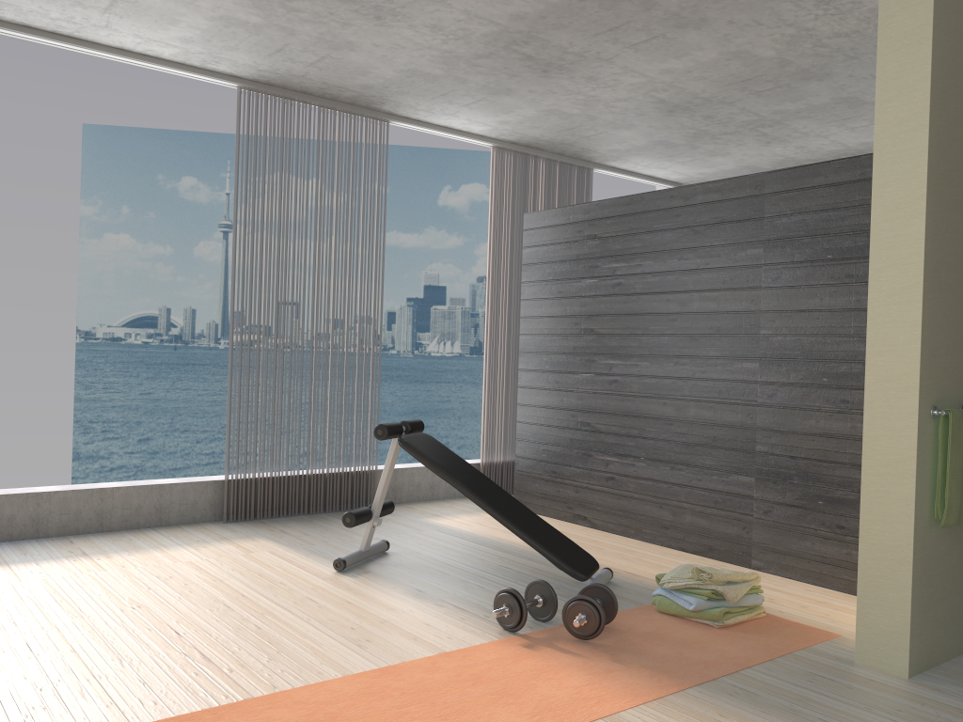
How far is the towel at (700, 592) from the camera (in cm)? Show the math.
Opposite edges: (655, 579), (758, 588)
Real span ~ 46.3 cm
Span in pixels = sqrt((758 - 655)**2 + (588 - 579)**2) = 103 px
Focal length ~ 830 px
Depth = focal length * real span / span in pixels = 830 * 46.3 / 103 = 373.1 cm
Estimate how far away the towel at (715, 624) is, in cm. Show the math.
Opposite edges: (656, 610), (764, 609)
Real span ~ 47.9 cm
Span in pixels = sqrt((764 - 656)**2 + (610 - 609)**2) = 108 px
Depth = focal length * real span / span in pixels = 830 * 47.9 / 108 = 368.1 cm
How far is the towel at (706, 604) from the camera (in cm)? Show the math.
Opposite edges: (652, 595), (762, 602)
Real span ~ 49.2 cm
Span in pixels = sqrt((762 - 652)**2 + (602 - 595)**2) = 110 px
Depth = focal length * real span / span in pixels = 830 * 49.2 / 110 = 371.2 cm
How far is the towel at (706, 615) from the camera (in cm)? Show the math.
Opposite edges: (652, 598), (760, 610)
Real span ~ 47.9 cm
Span in pixels = sqrt((760 - 652)**2 + (610 - 598)**2) = 109 px
Depth = focal length * real span / span in pixels = 830 * 47.9 / 109 = 364.7 cm
